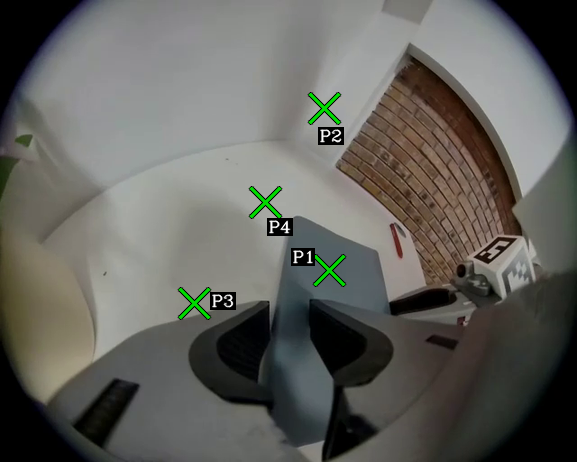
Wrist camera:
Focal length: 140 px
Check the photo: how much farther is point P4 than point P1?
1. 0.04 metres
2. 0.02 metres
1
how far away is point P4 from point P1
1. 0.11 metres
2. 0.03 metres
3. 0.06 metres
1
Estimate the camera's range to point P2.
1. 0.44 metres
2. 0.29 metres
1
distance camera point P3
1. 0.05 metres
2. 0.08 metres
2
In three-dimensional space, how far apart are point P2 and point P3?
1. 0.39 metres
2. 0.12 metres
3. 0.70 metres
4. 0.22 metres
3
